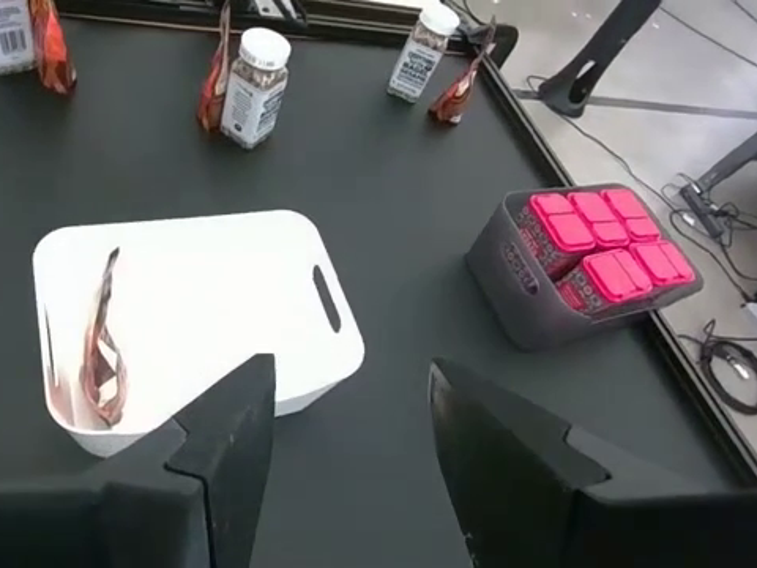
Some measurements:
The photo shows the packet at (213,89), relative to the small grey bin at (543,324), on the left.
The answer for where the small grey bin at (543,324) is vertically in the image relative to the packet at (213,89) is down.
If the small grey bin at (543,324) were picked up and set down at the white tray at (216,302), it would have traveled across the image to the left.
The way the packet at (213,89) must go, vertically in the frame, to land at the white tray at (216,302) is down.
